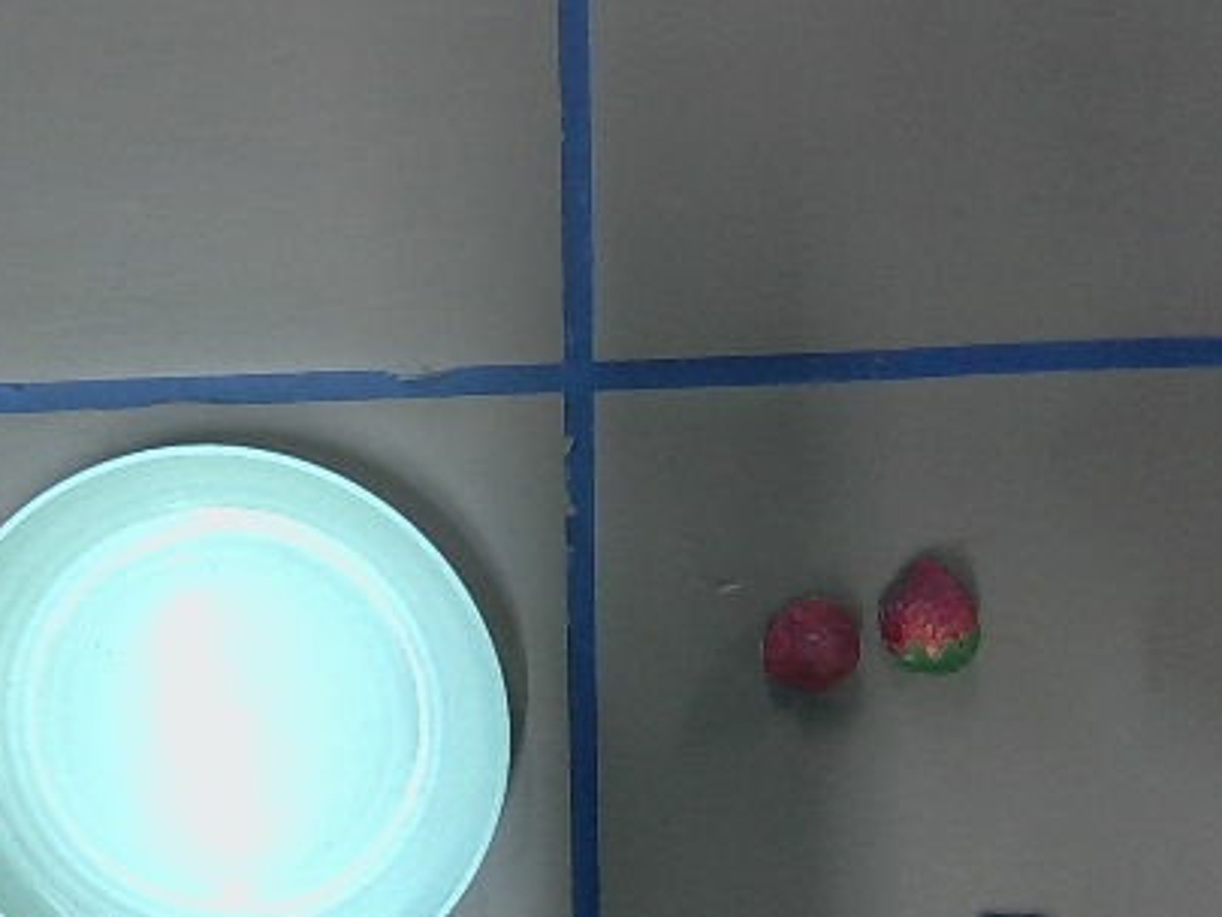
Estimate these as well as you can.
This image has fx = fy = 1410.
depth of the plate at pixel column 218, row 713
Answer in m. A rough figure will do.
Approximately 0.49 m.
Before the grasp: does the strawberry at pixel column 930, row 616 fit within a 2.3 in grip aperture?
Yes.
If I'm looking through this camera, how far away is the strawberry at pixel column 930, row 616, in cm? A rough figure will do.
About 46 cm.
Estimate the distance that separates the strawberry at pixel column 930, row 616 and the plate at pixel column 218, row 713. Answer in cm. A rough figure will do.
They're about 24 cm apart.
